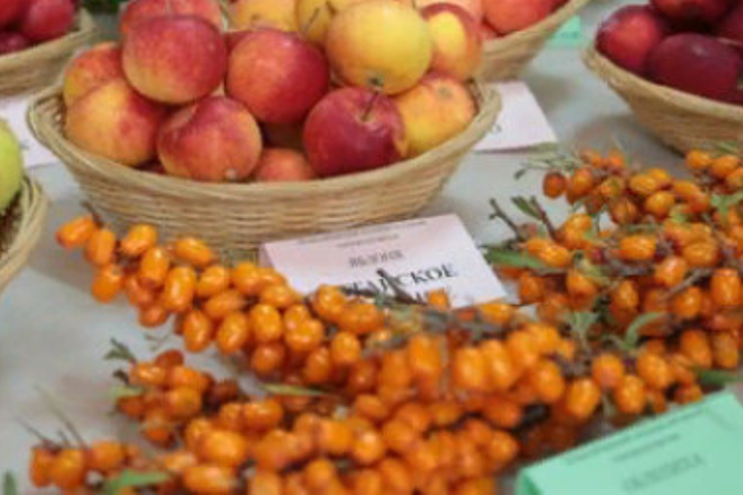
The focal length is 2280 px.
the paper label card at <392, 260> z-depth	1.23 m
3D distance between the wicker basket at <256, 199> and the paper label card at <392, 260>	0.08 m
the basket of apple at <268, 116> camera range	1.28 m
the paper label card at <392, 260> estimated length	0.13 m
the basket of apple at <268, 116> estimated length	0.26 m
